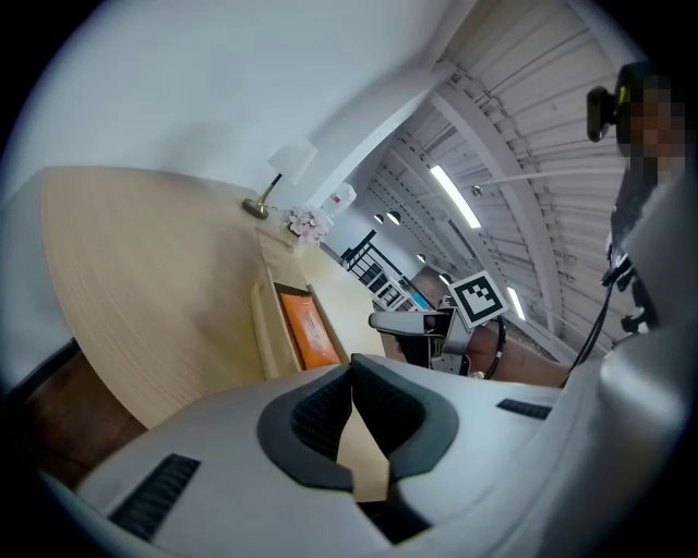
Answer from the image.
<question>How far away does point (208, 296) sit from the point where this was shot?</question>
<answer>0.23 m</answer>
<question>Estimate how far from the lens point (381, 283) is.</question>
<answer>3.79 m</answer>
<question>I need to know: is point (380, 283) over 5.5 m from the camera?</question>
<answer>Nope</answer>
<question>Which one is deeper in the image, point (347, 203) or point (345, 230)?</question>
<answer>Point (345, 230)</answer>
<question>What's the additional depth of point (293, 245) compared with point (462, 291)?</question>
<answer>0.39 m</answer>
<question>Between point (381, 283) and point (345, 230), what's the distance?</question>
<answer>1.95 m</answer>
